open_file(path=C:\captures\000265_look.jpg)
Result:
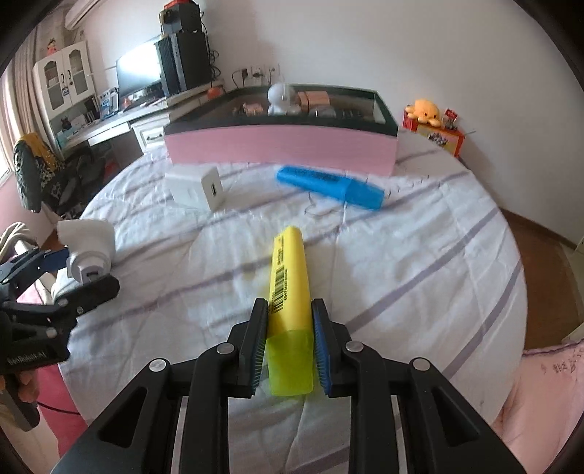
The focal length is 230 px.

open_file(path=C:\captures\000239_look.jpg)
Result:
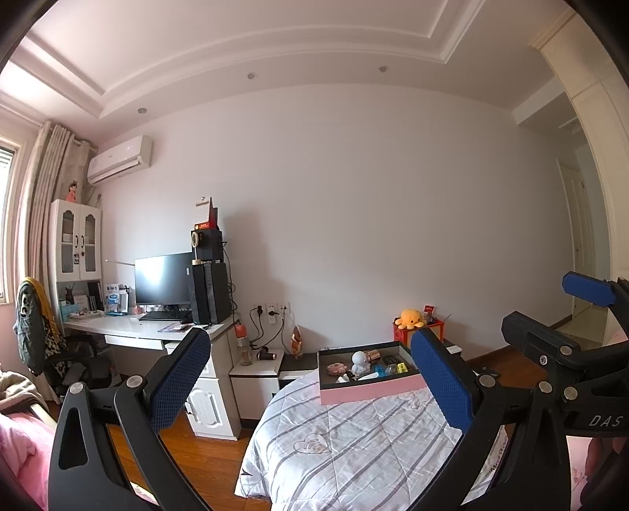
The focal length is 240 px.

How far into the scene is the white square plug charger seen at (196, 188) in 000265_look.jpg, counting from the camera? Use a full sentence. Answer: The camera sees the white square plug charger seen at (196, 188) in 000265_look.jpg at a depth of 0.170 m.
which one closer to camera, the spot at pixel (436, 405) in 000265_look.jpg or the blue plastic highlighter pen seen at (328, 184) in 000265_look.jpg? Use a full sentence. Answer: Comparing the spot at pixel (436, 405) in 000265_look.jpg with the blue plastic highlighter pen seen at (328, 184) in 000265_look.jpg, the nearer to the camera is the spot at pixel (436, 405) in 000265_look.jpg.
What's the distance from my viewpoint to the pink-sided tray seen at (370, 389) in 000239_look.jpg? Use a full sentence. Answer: The pink-sided tray seen at (370, 389) in 000239_look.jpg has a depth from the camera of 0.500 m.
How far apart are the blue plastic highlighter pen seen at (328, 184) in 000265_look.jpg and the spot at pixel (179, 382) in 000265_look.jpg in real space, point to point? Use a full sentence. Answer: The straight-line distance between the blue plastic highlighter pen seen at (328, 184) in 000265_look.jpg and the spot at pixel (179, 382) in 000265_look.jpg is 0.171 m.
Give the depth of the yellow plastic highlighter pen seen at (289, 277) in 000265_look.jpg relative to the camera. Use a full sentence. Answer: The camera sees the yellow plastic highlighter pen seen at (289, 277) in 000265_look.jpg at a depth of 0.117 m.
